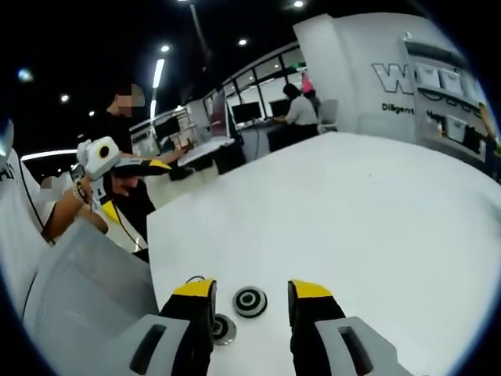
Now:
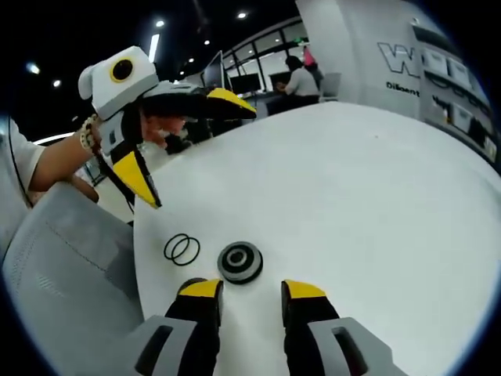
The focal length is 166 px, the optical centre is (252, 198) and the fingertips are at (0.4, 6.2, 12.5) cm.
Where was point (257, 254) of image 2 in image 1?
[262, 295]
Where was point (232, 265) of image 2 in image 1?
[244, 305]
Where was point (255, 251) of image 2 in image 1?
[261, 293]
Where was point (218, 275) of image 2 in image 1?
[233, 311]
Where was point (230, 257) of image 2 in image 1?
[242, 298]
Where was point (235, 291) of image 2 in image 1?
[246, 323]
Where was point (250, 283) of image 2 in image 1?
[258, 317]
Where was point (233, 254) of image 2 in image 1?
[244, 296]
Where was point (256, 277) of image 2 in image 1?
[262, 312]
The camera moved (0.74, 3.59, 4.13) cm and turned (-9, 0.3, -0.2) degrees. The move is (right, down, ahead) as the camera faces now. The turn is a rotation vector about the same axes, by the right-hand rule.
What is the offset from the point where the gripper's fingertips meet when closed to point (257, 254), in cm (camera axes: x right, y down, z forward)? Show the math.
Same point in image 1: (262, 295)
Lens distortion: too large to triangulate
Estimated depth ~ 14.7 cm
Right of the camera = (x - centre x) * depth / focal length = (257 - 252) * 14.7 / 166 = 0.4 cm
Down from the camera = (y - centre y) * depth / focal length = (254 - 198) * 14.7 / 166 = 5.0 cm
Offset = (right, down, depth) - fingertips = (0.4, 5.0, 14.7) - (0.4, 6.2, 12.5) = (0.0, -1.2, 2.2) cm
Between the fingers? no
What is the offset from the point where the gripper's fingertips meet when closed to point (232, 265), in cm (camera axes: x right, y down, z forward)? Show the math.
Same point in image 1: (244, 305)
Lens distortion: significant, but it mostly cancels in the depth
Without the rotation = (244, 305) rotated by (9, -0.3, 0.2) degrees = (244, 271)
Parallax in x = 244 - 232 = 12 px
Pixels from centre = 244 - 252 = -8 px
Depth = (focal length * move right - pixels from centre * move ahead) / parallax = (166 * 0.74 - (-8) * 4.13) / 12 = (122.84 - (-33.04)) / 12 = 155.88 / 12 = 13.0 cm
Right of the camera ~ -1.7 cm
Down from the camera ~ 5.6 cm
Offset = (right, down, depth) - fingertips = (-1.7, 5.6, 13.0) - (0.4, 6.2, 12.5) = (-2.1, -0.6, 0.5) cm
Between the fingers? maybe
